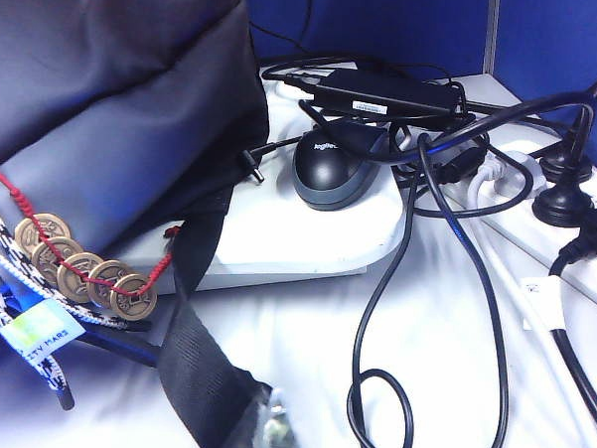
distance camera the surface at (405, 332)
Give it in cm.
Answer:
The camera is 28.2 centimetres from the surface at (405, 332).
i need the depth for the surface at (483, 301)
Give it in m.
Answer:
About 0.294 metres.
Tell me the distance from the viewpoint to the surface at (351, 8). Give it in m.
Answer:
That's 0.585 metres.
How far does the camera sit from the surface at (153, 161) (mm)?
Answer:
Looks like 250 millimetres.
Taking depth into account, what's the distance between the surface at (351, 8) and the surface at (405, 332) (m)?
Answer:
The distance is about 0.459 metres.
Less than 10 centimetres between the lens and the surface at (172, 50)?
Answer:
No
